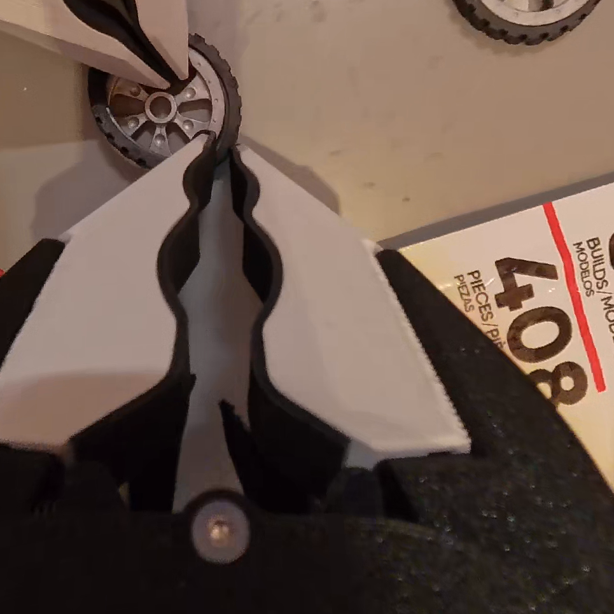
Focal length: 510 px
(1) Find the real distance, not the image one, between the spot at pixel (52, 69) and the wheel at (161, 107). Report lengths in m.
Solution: approximately 0.036 metres
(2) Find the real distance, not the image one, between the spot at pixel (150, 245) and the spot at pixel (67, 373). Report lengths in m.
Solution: approximately 0.030 metres
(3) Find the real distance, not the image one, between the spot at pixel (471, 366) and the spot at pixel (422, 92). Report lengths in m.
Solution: approximately 0.103 metres
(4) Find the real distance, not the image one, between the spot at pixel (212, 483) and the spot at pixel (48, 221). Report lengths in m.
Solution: approximately 0.102 metres
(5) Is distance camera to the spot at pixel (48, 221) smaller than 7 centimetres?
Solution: no
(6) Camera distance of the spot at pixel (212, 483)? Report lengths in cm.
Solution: approximately 18.3 centimetres
